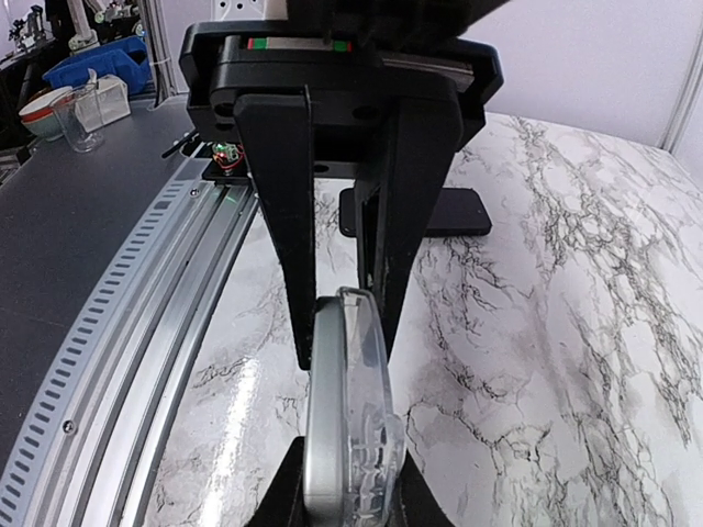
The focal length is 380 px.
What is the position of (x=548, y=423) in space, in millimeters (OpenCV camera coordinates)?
(141, 111, 216)

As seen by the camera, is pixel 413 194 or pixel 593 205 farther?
pixel 593 205

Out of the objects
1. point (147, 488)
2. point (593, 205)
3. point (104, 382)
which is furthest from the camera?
point (593, 205)

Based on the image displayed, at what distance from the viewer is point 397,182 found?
0.10 metres

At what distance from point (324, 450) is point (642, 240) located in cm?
45.5

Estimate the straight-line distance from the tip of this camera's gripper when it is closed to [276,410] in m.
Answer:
0.15

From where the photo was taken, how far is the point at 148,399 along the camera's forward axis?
0.23 meters

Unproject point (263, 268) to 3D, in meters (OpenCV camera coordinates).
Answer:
(-0.068, 0.006, 0.320)

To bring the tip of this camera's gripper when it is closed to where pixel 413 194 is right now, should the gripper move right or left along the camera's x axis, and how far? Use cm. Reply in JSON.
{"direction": "right", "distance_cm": 1.9}

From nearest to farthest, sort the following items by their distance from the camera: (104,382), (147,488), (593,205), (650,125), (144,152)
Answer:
1. (147,488)
2. (104,382)
3. (593,205)
4. (144,152)
5. (650,125)

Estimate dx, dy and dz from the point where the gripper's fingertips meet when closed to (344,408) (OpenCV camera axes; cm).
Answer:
(-0.1, -2.0, -1.5)

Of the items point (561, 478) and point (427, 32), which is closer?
point (427, 32)

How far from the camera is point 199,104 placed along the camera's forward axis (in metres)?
0.12

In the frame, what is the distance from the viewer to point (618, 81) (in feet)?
1.71

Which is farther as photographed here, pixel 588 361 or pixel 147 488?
pixel 588 361

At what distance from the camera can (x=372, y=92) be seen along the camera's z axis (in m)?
0.10

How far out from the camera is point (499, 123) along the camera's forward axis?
53.9cm

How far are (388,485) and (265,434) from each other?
0.17m

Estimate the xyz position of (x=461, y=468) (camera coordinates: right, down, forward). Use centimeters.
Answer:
(7.3, 12.7, 20.1)

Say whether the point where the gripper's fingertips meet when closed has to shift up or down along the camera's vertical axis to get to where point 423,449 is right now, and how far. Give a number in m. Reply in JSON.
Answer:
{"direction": "down", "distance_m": 0.065}

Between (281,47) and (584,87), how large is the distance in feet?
2.29

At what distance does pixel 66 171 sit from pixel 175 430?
0.47 m

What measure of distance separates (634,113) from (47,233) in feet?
3.24

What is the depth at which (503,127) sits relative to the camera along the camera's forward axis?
528mm

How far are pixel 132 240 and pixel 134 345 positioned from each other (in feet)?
0.43

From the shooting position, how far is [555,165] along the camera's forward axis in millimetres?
456

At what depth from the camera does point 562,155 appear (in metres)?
0.48
